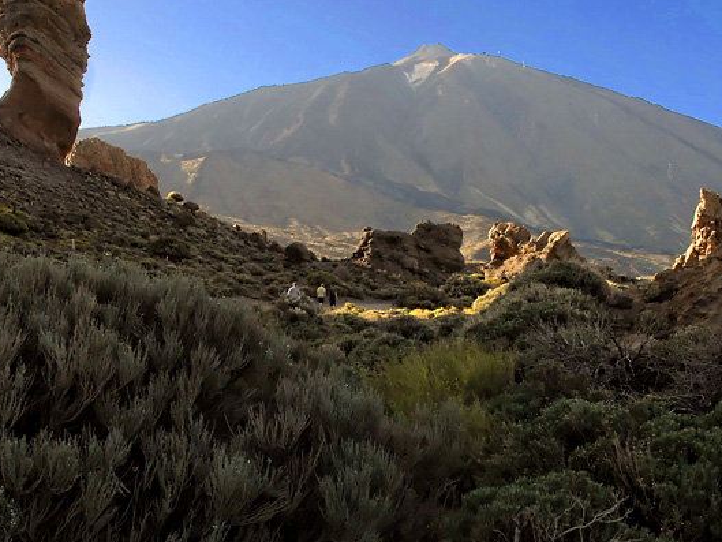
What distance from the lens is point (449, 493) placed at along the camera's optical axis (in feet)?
14.1

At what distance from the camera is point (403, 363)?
754 centimetres

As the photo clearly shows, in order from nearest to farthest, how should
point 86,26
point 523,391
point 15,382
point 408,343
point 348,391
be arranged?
point 15,382 < point 348,391 < point 523,391 < point 408,343 < point 86,26

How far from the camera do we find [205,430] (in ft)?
10.4

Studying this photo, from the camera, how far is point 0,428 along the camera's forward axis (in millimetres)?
2644

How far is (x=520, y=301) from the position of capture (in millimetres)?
10297

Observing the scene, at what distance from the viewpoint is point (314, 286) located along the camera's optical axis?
29.6 meters

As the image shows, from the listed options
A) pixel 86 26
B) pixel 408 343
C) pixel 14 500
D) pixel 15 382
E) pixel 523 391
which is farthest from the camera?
pixel 86 26

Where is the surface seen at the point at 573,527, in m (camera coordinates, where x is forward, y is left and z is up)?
(2.92, -0.91, -1.11)

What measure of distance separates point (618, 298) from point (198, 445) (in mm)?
8011

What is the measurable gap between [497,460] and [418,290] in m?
25.3

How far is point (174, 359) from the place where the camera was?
3.58 metres

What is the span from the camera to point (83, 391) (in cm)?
303

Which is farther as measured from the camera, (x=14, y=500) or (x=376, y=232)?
(x=376, y=232)

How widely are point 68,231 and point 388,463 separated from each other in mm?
27356

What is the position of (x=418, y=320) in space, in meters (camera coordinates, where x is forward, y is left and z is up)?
(14.10, -1.15, -1.05)

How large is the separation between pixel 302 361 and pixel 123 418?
2087mm

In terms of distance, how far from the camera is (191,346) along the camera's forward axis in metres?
3.94

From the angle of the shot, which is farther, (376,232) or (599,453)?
(376,232)

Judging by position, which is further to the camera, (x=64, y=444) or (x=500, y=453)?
(x=500, y=453)

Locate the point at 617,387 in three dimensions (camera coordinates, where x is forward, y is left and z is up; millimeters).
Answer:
(5914, -2183, -1013)

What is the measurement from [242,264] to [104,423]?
28804 mm

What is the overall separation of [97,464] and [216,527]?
1.74 feet
